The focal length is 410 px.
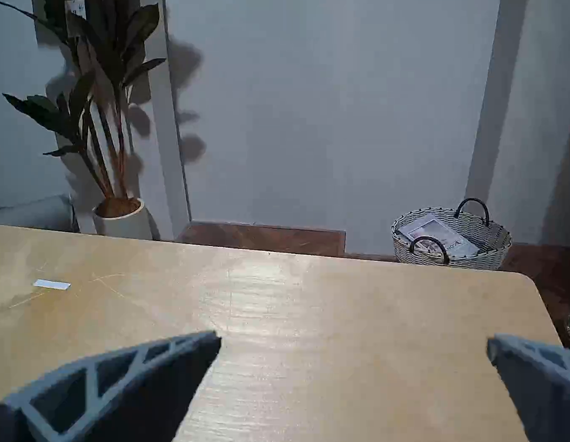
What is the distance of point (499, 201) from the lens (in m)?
1.792

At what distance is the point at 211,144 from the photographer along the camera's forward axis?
1949 millimetres

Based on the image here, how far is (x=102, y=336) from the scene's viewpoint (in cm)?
38.4

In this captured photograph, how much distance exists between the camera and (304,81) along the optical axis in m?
1.716

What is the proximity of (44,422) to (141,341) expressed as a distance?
1.077ft

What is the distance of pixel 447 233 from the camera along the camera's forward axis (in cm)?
134.2

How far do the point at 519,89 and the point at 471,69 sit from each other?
335 mm

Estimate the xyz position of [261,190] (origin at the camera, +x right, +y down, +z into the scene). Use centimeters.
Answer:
(-12.3, -14.8, 201.0)

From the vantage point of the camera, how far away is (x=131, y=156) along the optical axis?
5.979ft

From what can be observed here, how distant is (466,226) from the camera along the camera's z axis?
139.9 cm

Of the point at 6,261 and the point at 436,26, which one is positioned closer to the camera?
the point at 6,261

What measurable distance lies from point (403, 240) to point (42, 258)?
1058 mm

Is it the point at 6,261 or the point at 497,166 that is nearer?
the point at 6,261

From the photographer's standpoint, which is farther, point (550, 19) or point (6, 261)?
point (550, 19)

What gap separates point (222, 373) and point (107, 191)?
5.297 ft

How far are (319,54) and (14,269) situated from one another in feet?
4.768

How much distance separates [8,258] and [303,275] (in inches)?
14.22

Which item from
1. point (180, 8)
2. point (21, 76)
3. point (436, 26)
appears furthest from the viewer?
point (21, 76)

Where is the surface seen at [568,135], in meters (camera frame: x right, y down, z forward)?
(1.233, -0.381, 1.579)

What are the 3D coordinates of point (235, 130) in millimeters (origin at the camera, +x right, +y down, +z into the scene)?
(-232, -410, 1888)

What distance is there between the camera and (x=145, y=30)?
58.65 inches

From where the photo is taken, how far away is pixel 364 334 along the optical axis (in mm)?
371

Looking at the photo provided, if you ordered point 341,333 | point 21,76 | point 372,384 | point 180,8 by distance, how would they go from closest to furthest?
point 372,384 < point 341,333 < point 180,8 < point 21,76
